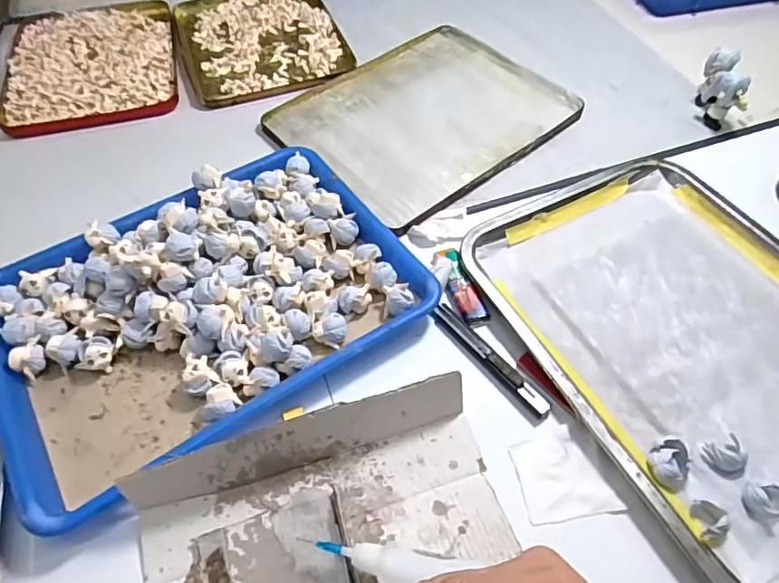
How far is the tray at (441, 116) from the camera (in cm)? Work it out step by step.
Edge pixels: (260, 122), (583, 103)
Actual size ~ 36.2 cm
Apparent size = sqrt((583 - 260)**2 + (122 - 103)**2) = 324 px
Focal length ~ 540 px
Distance from the camera = focal length * actual size / apparent size = 540 * 36.2 / 324 = 60.3 cm
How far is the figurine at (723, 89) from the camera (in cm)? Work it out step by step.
Edge pixels: (736, 50), (713, 131)
Actual size ~ 9.1 cm
Apparent size = sqrt((736 - 713)**2 + (131 - 50)**2) = 84 px
Distance from the camera = focal length * actual size / apparent size = 540 * 9.1 / 84 = 58.5 cm
